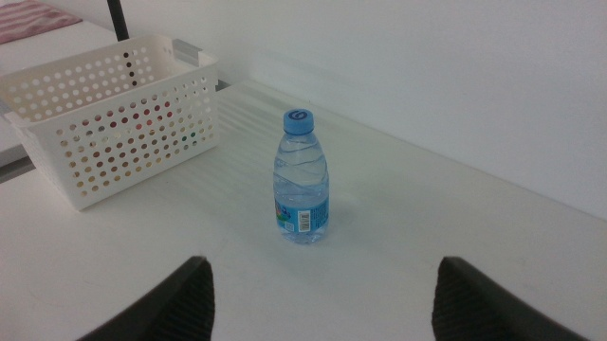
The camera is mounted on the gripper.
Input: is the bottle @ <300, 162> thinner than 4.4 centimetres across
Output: nope
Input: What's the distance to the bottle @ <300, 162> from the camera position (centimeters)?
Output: 43.9
